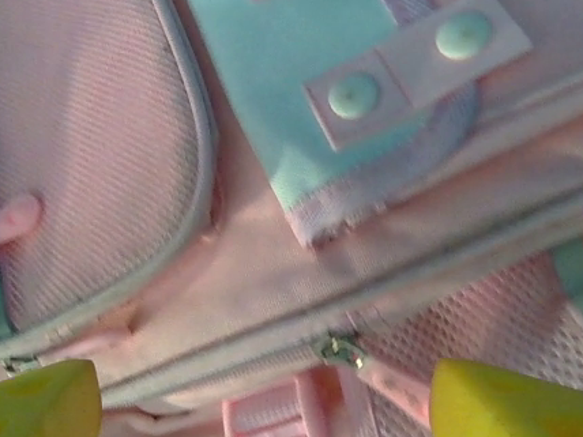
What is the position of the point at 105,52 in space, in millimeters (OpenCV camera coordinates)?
(-65, -58, 180)

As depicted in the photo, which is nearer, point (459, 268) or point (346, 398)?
point (459, 268)

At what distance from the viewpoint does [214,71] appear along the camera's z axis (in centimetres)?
17.3

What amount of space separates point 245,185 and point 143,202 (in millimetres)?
32

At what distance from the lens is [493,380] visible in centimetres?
8.3

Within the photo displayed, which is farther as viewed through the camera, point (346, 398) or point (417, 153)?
point (346, 398)

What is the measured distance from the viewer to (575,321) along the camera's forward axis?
0.141 metres

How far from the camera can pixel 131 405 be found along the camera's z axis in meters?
0.196

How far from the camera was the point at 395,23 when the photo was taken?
153mm

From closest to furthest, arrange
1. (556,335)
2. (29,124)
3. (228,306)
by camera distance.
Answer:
(556,335) < (228,306) < (29,124)

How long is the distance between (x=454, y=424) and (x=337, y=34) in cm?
11.3

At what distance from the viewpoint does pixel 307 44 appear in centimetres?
16.0

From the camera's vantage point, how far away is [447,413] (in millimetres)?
90

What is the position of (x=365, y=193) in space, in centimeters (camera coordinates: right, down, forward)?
(2.0, -0.7, 14.6)

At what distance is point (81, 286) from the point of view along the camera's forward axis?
0.542 feet

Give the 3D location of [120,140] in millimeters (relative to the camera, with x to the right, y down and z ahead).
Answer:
(-56, -25, 170)

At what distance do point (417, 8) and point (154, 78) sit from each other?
8.4cm

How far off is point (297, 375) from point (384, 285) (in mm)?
45

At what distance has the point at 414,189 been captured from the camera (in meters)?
0.145

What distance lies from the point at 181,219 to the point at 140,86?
0.049m

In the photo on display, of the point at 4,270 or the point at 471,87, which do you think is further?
the point at 4,270

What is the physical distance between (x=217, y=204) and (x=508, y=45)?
0.096 meters

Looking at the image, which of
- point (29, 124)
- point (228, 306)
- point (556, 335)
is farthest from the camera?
point (29, 124)
